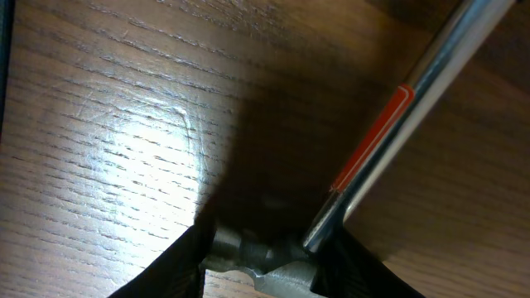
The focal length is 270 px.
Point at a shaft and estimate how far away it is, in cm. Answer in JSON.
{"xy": [474, 19], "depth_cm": 6.5}
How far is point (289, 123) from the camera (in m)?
0.08
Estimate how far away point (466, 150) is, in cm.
8.6
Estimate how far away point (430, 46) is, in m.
0.07
